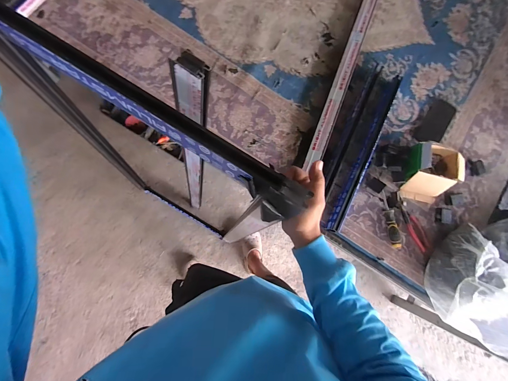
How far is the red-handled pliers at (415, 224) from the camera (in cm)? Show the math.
Edges: (399, 205), (427, 249)
Physical size parallel to the image plane ≈ 15.6 cm
Size in the image = √((427 − 399)² + (249 − 205)²) = 52 px
Focal length ≈ 250 px
Depth = focal length × physical size ÷ size in the image = 250 × 15.6 ÷ 52 = 75.0 cm
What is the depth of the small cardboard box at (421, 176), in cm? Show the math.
Edges: (404, 171), (465, 171)
Physical size parallel to the image plane ≈ 18.0 cm
Size in the image = 465 − 404 = 61 px
Depth = focal length × physical size ÷ size in the image = 250 × 18.0 ÷ 61 = 73.8 cm
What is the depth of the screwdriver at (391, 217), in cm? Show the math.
Edges: (390, 192), (396, 248)
Physical size parallel to the image plane ≈ 16.6 cm
Size in the image = √((396 − 390)² + (248 − 192)²) = 56 px
Depth = focal length × physical size ÷ size in the image = 250 × 16.6 ÷ 56 = 74.1 cm
